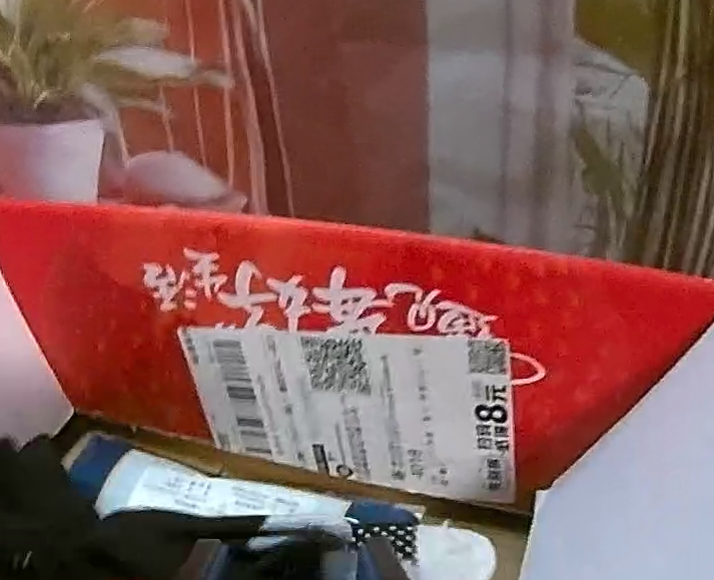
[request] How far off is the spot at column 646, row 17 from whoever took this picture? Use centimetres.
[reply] around 40.6 centimetres
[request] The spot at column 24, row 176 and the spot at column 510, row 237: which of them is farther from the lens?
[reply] the spot at column 24, row 176
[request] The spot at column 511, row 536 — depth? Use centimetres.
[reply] around 29.0 centimetres
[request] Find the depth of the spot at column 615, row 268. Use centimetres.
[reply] around 22.5 centimetres
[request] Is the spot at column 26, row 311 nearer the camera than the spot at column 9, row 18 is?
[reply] yes
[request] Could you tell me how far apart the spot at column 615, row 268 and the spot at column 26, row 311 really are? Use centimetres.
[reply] around 24.9 centimetres
